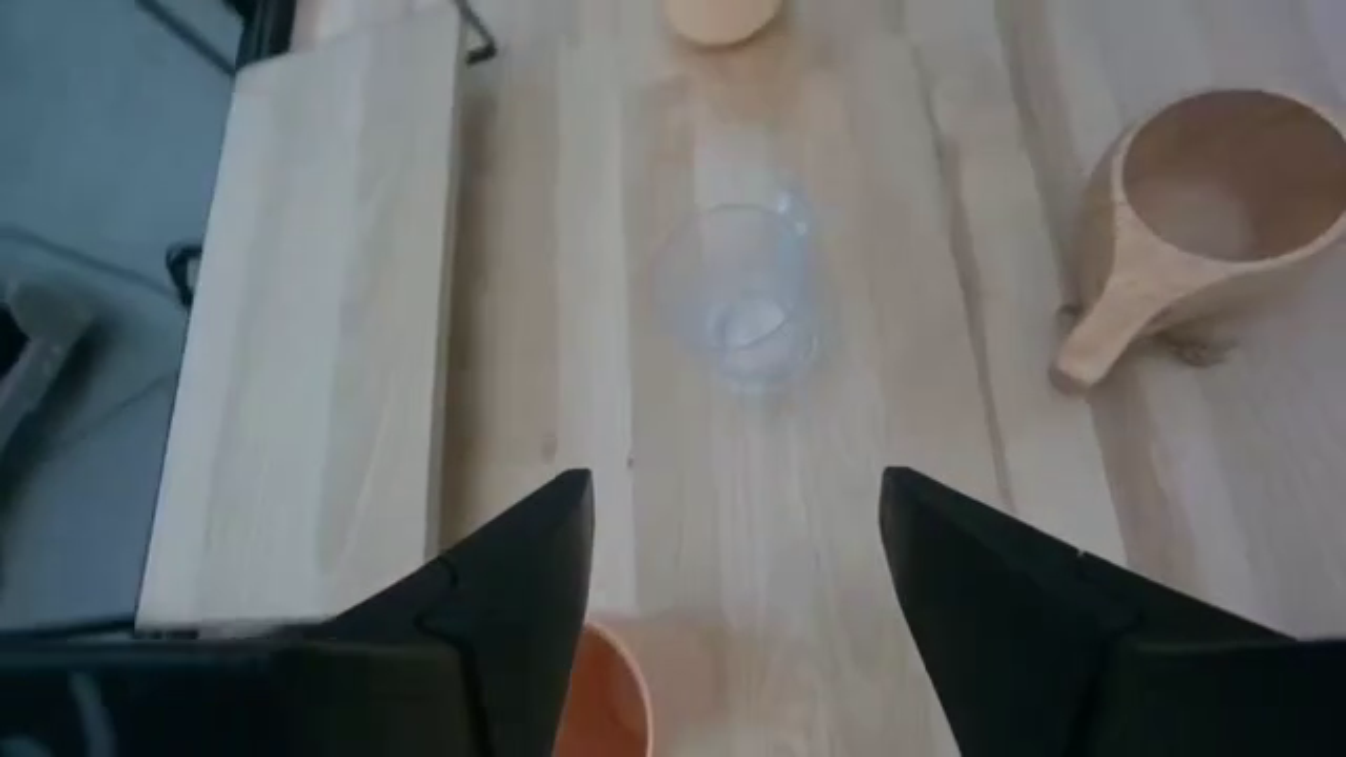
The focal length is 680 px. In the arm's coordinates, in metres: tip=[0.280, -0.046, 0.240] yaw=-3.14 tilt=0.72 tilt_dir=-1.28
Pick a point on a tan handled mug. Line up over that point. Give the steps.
Tan handled mug: at (1212, 211)
Where the gripper would land: (822, 585)
Error right in the image ≈ 0.200 m
Error up in the image ≈ 0.171 m
Image right, in the arm's axes = (cos(yaw), sin(yaw)) = (cos(-3.14), sin(-3.14)) = (-1.000, -0.002)
Image up, in the arm's axes = (-sin(yaw), cos(yaw)) = (0.002, -1.000)
Move = error right × image right + error up × image up = 0.200 × (-1.000, -0.002) + 0.171 × (0.002, -1.000) = (-0.200, -0.171) m
Goal = tip + move = (0.280, -0.046) + (-0.200, -0.171) = (0.080, -0.217) m
Distance to move = √((-0.200)² + (-0.171)²) = 0.263 m
Lined up already (within 0.02 m)? 0.263 ≥ 0.02, so no
